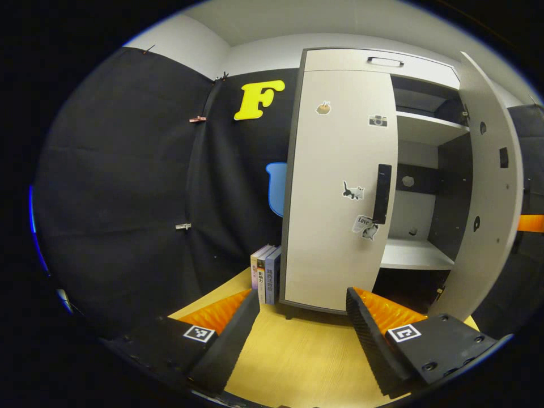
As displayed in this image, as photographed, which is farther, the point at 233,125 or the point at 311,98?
the point at 233,125

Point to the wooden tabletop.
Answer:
(292, 362)

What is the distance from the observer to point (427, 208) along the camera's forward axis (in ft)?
1.699

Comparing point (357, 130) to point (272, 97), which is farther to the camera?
point (272, 97)

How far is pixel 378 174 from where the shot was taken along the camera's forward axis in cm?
32.3

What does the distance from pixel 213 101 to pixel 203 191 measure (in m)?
0.654

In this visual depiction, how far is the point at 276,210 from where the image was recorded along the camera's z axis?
90.9 cm

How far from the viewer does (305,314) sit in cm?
56.9

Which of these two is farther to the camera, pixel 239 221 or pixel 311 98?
pixel 239 221

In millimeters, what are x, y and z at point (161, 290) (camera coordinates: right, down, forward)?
(-672, 550, 796)

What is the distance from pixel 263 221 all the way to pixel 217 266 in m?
0.501

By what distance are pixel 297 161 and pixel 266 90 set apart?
29.56 inches

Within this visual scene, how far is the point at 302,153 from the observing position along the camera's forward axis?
42.9 cm

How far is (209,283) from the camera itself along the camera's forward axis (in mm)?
1123

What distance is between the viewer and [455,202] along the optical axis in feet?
1.121

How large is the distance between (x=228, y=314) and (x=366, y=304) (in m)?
0.097

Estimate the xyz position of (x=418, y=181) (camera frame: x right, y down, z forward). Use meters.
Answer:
(0.557, -0.106, 0.525)

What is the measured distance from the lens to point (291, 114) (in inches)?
32.30
